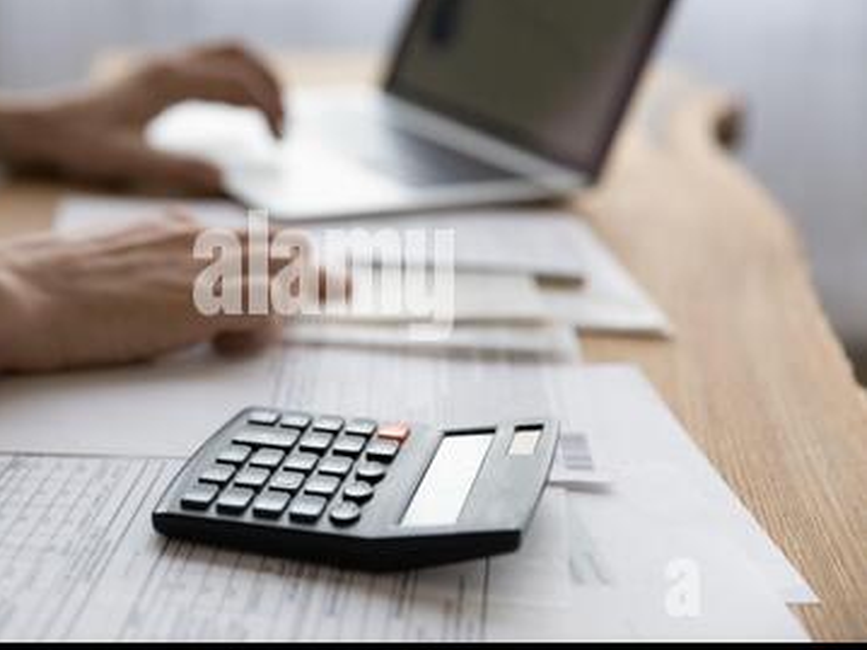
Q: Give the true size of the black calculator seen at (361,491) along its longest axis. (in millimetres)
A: About 132 mm.
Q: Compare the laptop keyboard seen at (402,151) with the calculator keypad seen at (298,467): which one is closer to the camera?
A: The calculator keypad.
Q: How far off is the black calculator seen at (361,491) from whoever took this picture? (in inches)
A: About 29.6 in.
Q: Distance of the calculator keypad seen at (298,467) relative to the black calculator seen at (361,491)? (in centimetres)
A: About 3.0 cm.
